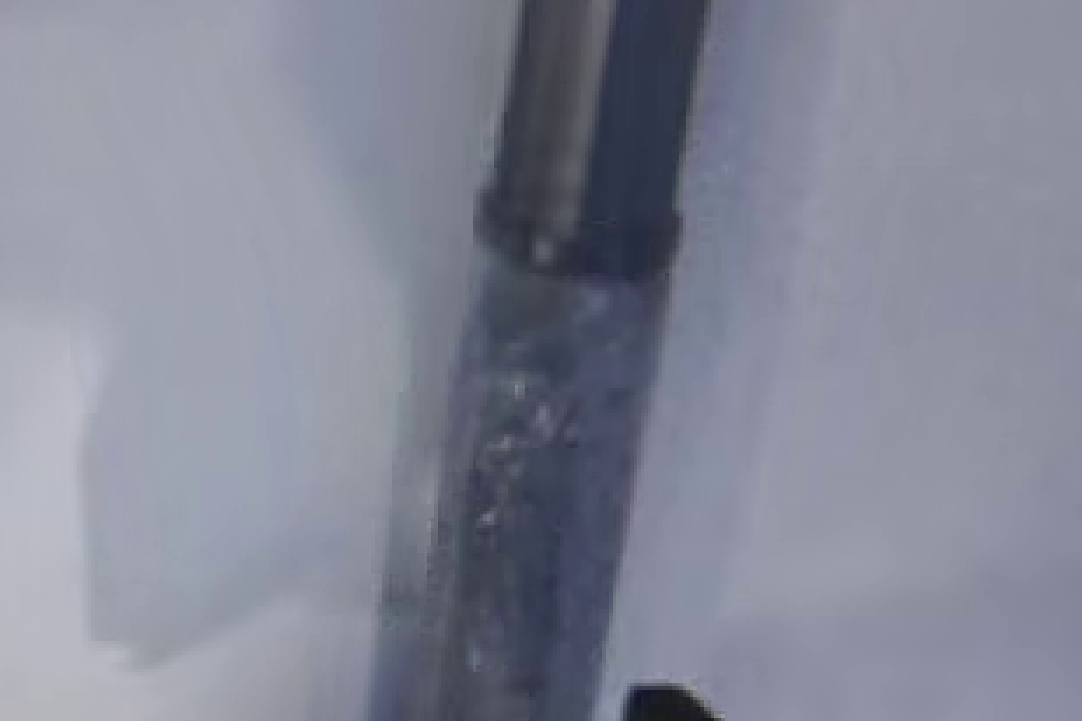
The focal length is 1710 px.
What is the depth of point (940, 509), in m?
0.133
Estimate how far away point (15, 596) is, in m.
0.144
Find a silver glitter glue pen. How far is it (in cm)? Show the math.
Position in the image: (579, 201)
Edge pixels: (443, 486), (626, 517)
Apparent size = √((626 − 443)² + (517 − 486)²) = 186 px
Actual size ≈ 1.3 cm
Depth = focal length × actual size / apparent size = 1710 × 1.3 / 186 = 12.0 cm
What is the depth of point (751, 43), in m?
0.120
